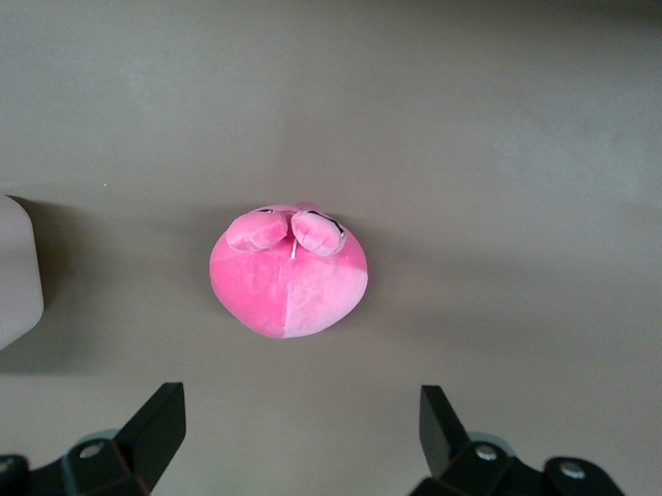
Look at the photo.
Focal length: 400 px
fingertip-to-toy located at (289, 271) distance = 25.5 cm
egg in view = false
